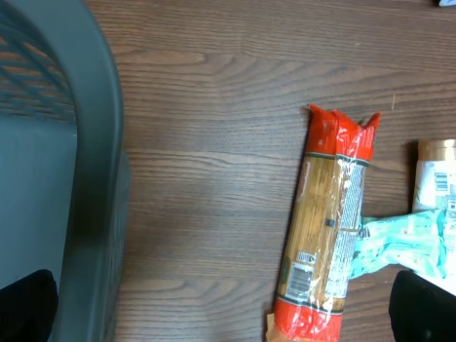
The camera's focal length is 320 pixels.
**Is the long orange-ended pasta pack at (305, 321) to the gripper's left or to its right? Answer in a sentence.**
Horizontally, the long orange-ended pasta pack is offset from the gripper to the right.

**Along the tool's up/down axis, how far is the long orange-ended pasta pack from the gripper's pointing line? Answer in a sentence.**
On the wrist cam picture, the long orange-ended pasta pack is away from where the fingers aim, vertically, by 248 mm down.

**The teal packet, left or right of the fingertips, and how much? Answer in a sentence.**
The left/right displacement of the teal packet relative to the tool tip is 224 mm to the right.

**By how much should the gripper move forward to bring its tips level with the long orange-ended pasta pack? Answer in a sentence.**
Projected onto the approach axis, the distance from the fingertips to the long orange-ended pasta pack comes to 191 mm.

